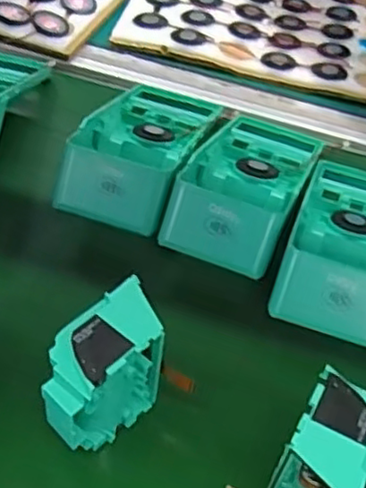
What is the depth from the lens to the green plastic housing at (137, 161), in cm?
50.7
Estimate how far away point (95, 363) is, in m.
0.345
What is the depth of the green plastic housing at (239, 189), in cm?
49.0
